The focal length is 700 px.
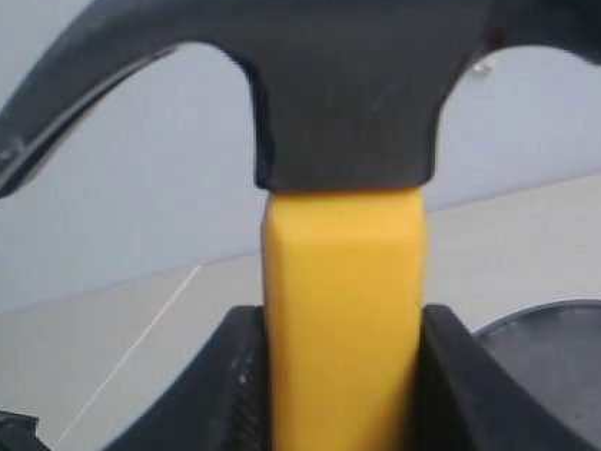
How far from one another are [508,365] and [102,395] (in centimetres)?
52.8

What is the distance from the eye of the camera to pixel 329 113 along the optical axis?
8.9 cm

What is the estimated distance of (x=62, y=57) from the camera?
0.089m

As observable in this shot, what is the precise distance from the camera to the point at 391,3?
0.080 metres

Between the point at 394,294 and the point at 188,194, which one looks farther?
the point at 188,194

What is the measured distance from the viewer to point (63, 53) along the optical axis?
89mm

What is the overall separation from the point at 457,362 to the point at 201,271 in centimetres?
87.9

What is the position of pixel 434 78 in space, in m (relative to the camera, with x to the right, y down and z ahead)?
(0.017, -0.018, 0.086)

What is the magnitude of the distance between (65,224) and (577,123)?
72.6cm

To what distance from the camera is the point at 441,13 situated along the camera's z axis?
8.1 centimetres

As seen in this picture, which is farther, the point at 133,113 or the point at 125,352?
the point at 125,352

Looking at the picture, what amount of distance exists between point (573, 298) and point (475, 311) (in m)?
0.077

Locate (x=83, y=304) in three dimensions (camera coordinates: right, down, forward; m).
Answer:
(-0.339, 0.121, 1.147)

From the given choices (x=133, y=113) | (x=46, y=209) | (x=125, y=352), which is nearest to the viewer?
(x=133, y=113)

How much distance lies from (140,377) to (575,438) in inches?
30.64

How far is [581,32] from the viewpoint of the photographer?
0.283 ft

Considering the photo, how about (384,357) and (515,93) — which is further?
(515,93)

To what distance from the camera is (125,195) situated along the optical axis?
2.968ft

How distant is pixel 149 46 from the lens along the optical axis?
87mm

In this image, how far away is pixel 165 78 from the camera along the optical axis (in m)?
0.726

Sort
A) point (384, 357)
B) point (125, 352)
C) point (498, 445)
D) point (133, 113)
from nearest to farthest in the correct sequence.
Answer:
point (498, 445), point (384, 357), point (133, 113), point (125, 352)

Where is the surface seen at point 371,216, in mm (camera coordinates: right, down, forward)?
(9, -1, 94)

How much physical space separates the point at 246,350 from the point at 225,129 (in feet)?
2.153
